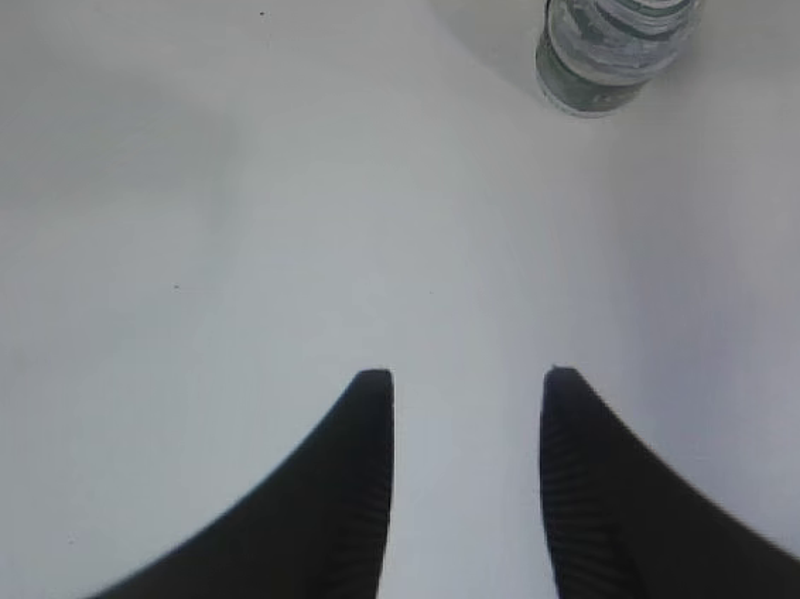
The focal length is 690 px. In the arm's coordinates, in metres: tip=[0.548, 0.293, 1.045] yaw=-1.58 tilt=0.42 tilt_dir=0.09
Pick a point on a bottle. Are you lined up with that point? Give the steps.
Bottle: at (626, 2)
Going straight down, the gripper lands at: (478, 322)
Error right in the image: about 0.053 m
Error up in the image: about 0.125 m
Image right, in the arm's axes = (cos(yaw), sin(yaw)) = (cos(-1.58), sin(-1.58)) = (-0.009, -1.000)
Image up, in the arm's axes = (-sin(yaw), cos(yaw)) = (1.000, -0.009)
Move = error right * image right + error up * image up = 0.053 * (-0.009, -1.000) + 0.125 * (1.000, -0.009) = (0.125, -0.054) m
New position = tip + move = (0.548, 0.293) + (0.125, -0.054) = (0.673, 0.239) m
Distance to move = sqrt(0.125^2 + (-0.054)^2) = 0.136 m
Lined up (within 0.02 m)? 0.136 >= 0.02, so no
